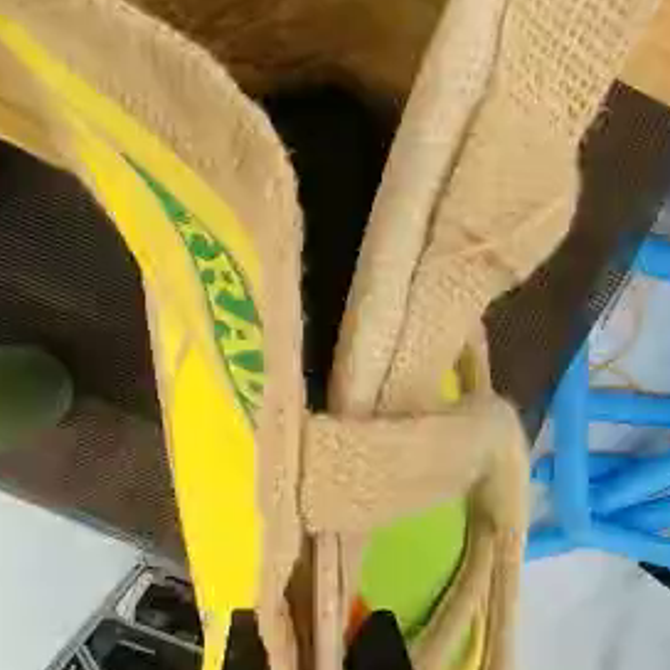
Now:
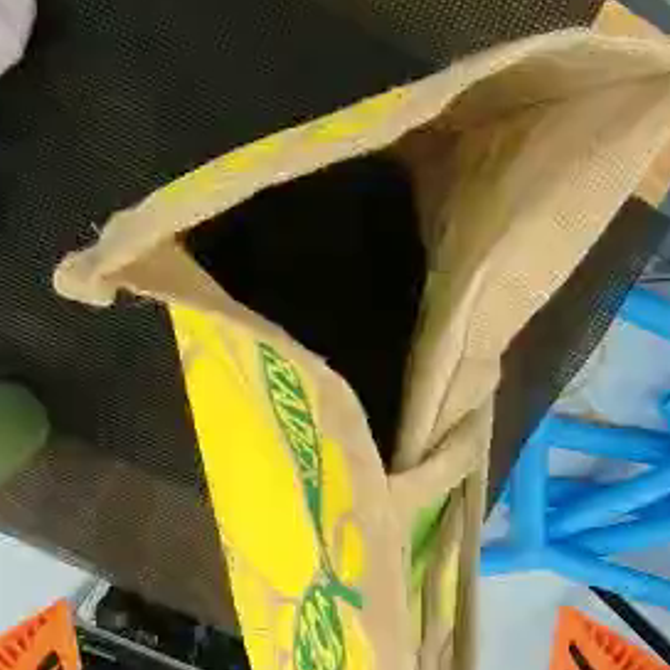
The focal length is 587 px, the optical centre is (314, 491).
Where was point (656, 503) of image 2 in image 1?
out of view
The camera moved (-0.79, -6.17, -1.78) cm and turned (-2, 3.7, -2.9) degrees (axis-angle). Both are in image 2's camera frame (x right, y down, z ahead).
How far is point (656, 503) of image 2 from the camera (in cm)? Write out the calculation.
Same point in image 1: out of view, so can't triangulate
Depth ≈ 111.9 cm
